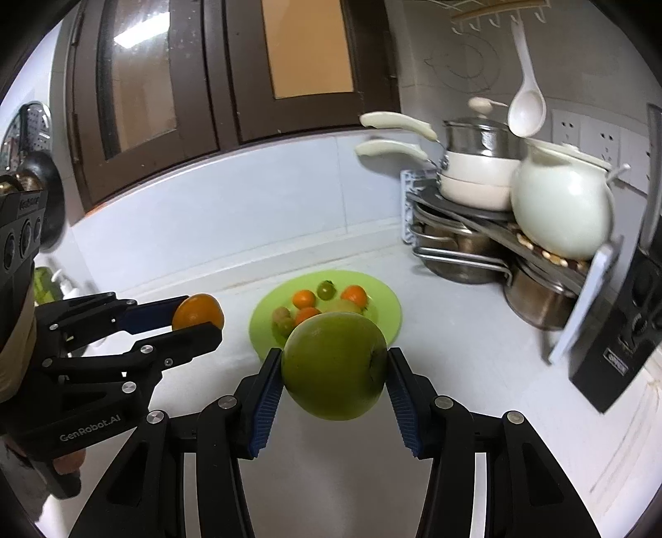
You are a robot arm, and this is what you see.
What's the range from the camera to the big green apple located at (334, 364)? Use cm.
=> The big green apple located at (334, 364) appears at a camera distance of 9.1cm.
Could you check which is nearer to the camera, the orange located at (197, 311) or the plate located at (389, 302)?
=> Weighing the orange located at (197, 311) against the plate located at (389, 302) for camera distance, the nearer is the orange.
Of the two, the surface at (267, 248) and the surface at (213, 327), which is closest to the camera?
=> Measured from the camera, the closer of the surface at (267, 248) and the surface at (213, 327) is the surface at (213, 327).
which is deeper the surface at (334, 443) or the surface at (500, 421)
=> Given the surface at (334, 443) and the surface at (500, 421), the farther one from the lens is the surface at (334, 443).
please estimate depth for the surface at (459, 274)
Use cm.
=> From the lens, the surface at (459, 274) is about 40.4cm away.
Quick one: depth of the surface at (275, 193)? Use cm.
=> In camera coordinates, the surface at (275, 193) has a depth of 43.9cm.
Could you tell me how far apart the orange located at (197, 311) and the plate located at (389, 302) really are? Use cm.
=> The direct distance between the orange located at (197, 311) and the plate located at (389, 302) works out to 28.4cm.
